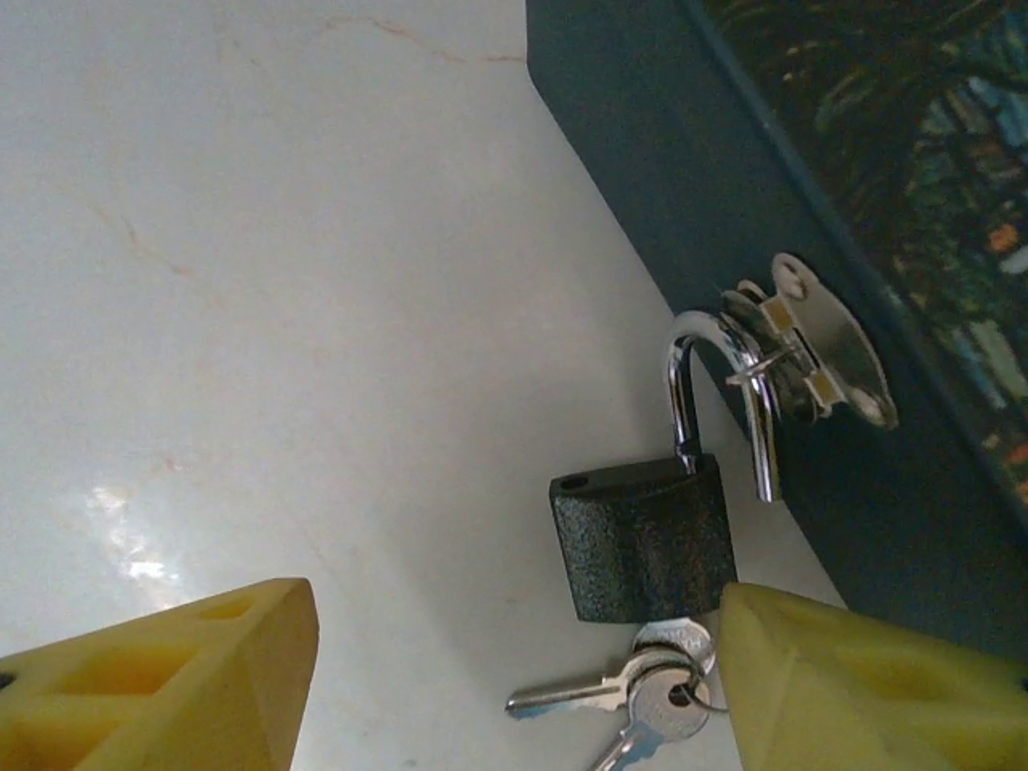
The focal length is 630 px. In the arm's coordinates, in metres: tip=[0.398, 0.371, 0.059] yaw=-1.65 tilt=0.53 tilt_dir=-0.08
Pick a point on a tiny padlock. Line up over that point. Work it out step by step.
Tiny padlock: pixel (643, 538)
Spot straight below the gripper: (518, 559)
Gap right in the picture ≈ 0.021 m
Gap up in the picture ≈ 0.008 m
Picture right, in the arm's axes = (cos(yaw), sin(yaw)) = (cos(-1.65), sin(-1.65)) = (-0.079, -0.997)
Picture up, in the arm's axes = (-sin(yaw), cos(yaw)) = (0.997, -0.079)
Move = gap right × picture right + gap up × picture up = 0.021 × (-0.079, -0.997) + 0.008 × (0.997, -0.079) = (0.006, -0.022) m
Goal = tip + move = (0.398, 0.371) + (0.006, -0.022) = (0.404, 0.349) m
Length of the move = √(0.006² + (-0.022)²) = 0.023 m
Lined up already (within 0.02 m)? 0.023 ≥ 0.02, so no
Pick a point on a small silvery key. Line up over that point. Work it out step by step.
Small silvery key: pixel (566, 694)
Spot straight below the gripper: (518, 559)
Gap right in the picture ≈ 0.009 m
Gap up in the picture ≈ -0.027 m
Picture right, in the arm's axes = (cos(yaw), sin(yaw)) = (cos(-1.65), sin(-1.65)) = (-0.079, -0.997)
Picture up, in the arm's axes = (-sin(yaw), cos(yaw)) = (0.997, -0.079)
Move = gap right × picture right + gap up × picture up = 0.009 × (-0.079, -0.997) + (-0.027) × (0.997, -0.079) = (-0.028, -0.007) m
Goal = tip + move = (0.398, 0.371) + (-0.028, -0.007) = (0.370, 0.364) m
Length of the move = √((-0.028)² + (-0.007)²) = 0.029 m
Lined up already (within 0.02 m)? 0.029 ≥ 0.02, so no
